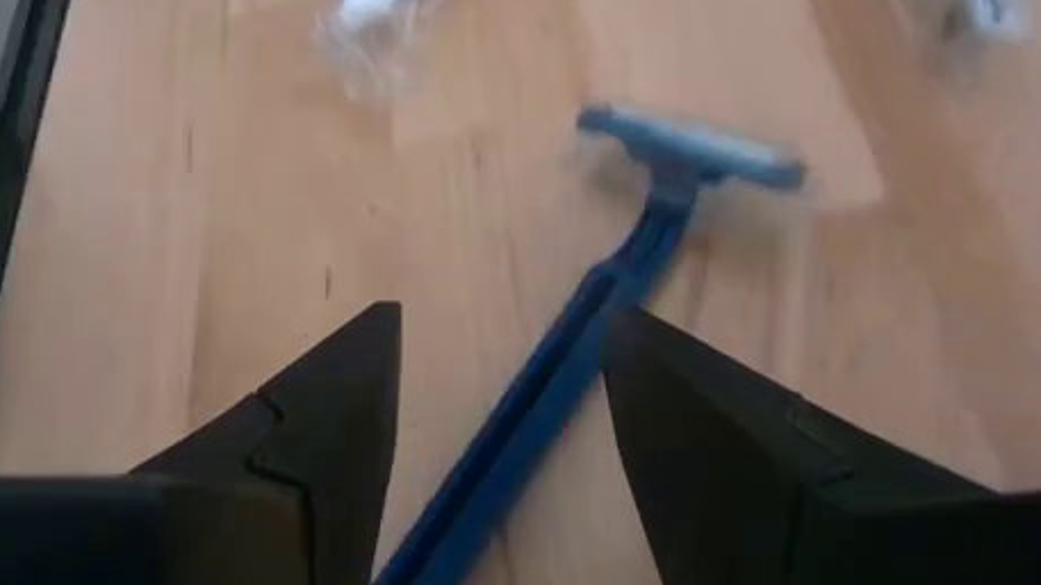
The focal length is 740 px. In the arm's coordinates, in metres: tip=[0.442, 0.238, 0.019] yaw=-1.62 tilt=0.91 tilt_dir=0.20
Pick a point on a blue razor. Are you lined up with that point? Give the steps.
Blue razor: pixel (611, 283)
Where the gripper would land, going straight down: (548, 372)
Gap right in the picture ≈ 0.012 m
Gap up in the picture ≈ 0.016 m
Picture right, in the arm's axes = (cos(yaw), sin(yaw)) = (cos(-1.62), sin(-1.62)) = (-0.049, -0.999)
Picture up, in the arm's axes = (-sin(yaw), cos(yaw)) = (0.999, -0.049)
Move = gap right × picture right + gap up × picture up = 0.012 × (-0.049, -0.999) + 0.016 × (0.999, -0.049) = (0.015, -0.013) m
New position = tip + move = (0.442, 0.238) + (0.015, -0.013) = (0.457, 0.225) m
Distance to move = √(0.015² + (-0.013)²) = 0.01985 m
Lined up (within 0.02 m)? 0.01985 < 0.02, so yes
